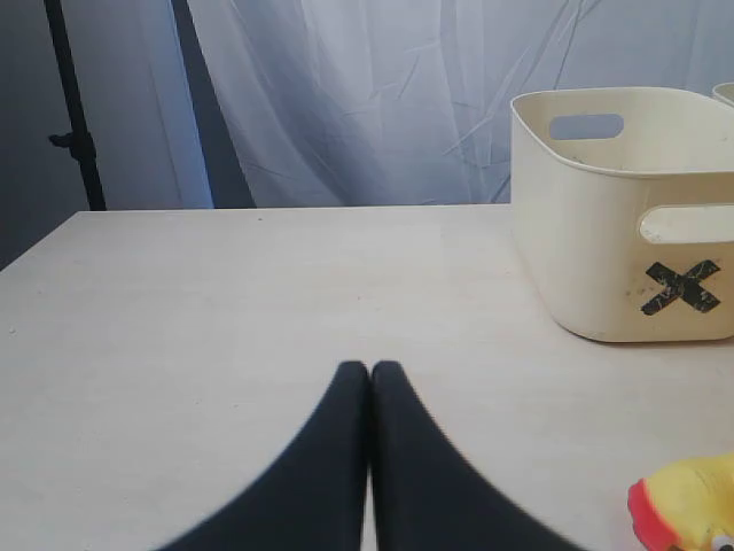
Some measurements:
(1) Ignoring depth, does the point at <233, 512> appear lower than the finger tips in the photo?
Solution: Yes
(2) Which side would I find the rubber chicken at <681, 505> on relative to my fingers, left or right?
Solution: Right
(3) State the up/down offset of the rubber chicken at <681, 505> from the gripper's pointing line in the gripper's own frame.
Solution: 14.4cm down
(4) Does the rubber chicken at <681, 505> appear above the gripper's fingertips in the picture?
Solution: No
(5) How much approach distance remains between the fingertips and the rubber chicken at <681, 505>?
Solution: 11.7cm
